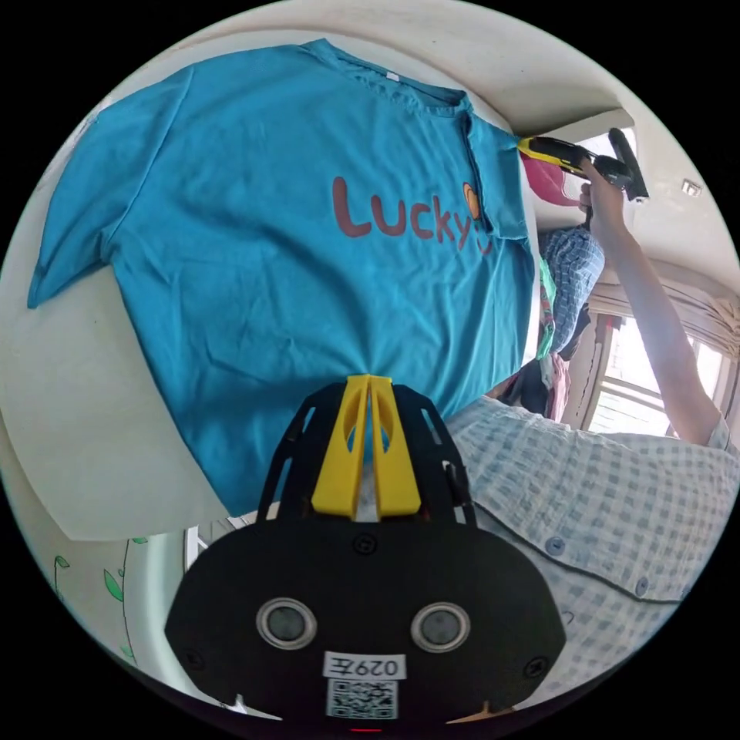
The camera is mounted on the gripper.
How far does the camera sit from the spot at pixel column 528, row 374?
The spot at pixel column 528, row 374 sits about 85.3cm away.

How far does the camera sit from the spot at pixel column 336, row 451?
The spot at pixel column 336, row 451 sits about 7.7cm away.

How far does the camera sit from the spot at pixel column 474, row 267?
The spot at pixel column 474, row 267 sits about 23.3cm away.

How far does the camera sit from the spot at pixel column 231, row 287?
The spot at pixel column 231, row 287 sits about 11.7cm away.

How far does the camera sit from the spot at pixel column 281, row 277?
The spot at pixel column 281, row 277 sits about 13.3cm away.

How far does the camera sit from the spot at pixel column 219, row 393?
The spot at pixel column 219, row 393 sits about 13.2cm away.

